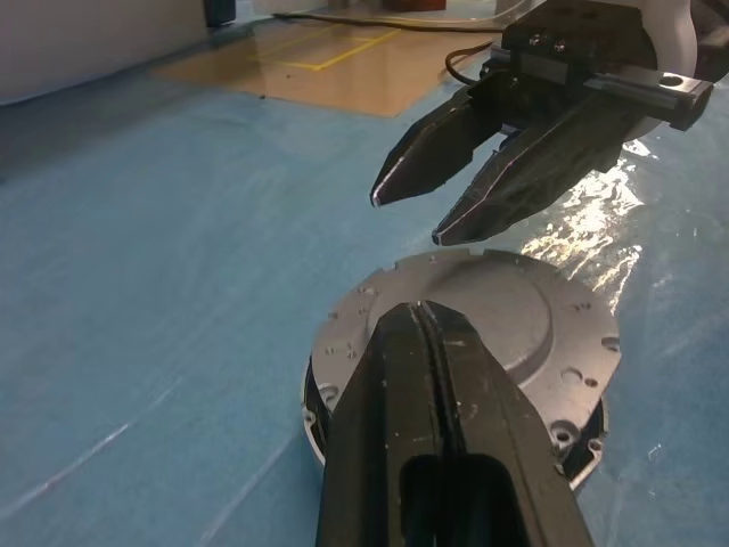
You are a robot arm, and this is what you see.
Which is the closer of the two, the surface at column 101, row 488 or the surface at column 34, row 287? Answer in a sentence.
For the surface at column 101, row 488 versus the surface at column 34, row 287, closer to the camera is the surface at column 101, row 488.
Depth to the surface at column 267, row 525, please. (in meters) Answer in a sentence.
Seen from the camera, the surface at column 267, row 525 lies at a depth of 0.146 metres.
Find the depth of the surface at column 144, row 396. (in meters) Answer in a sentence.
The estimated depth of the surface at column 144, row 396 from the camera is 0.187 metres.
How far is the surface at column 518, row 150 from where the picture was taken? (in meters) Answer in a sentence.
Measured from the camera, the surface at column 518, row 150 is 0.136 metres away.
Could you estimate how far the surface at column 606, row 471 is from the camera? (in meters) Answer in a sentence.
The distance from the camera to the surface at column 606, row 471 is 0.160 metres.
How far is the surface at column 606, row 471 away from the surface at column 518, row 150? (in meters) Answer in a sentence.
The surface at column 606, row 471 and the surface at column 518, row 150 are 0.118 metres apart.
